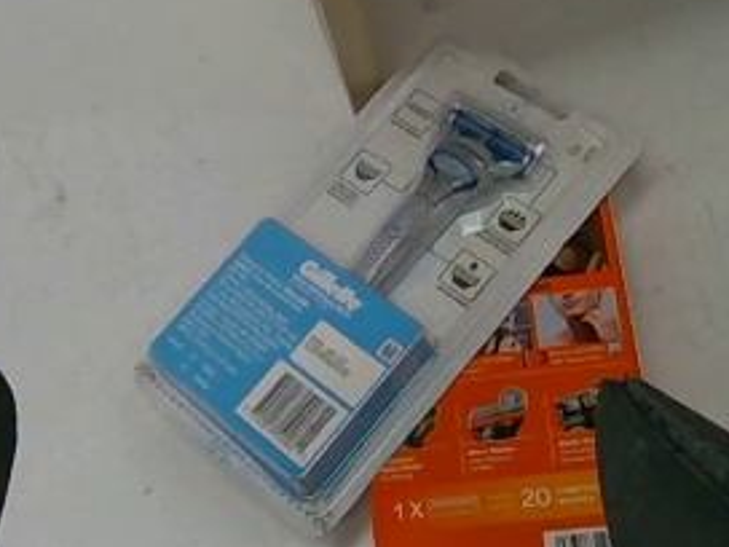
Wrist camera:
(1) Distance between pixel 440,481 and the blister-card razor at 363,288 please
[A] 269 millimetres [B] 73 millimetres [C] 517 millimetres [D] 140 millimetres
Solution: B
(2) Could you work out the distance between pixel 239,307 and pixel 255,124?
[A] 38 millimetres [B] 67 millimetres [C] 206 millimetres [D] 117 millimetres
Solution: D
(3) What's the distance between pixel 499,280 and pixel 507,113?
[A] 155 millimetres [B] 72 millimetres
Solution: B
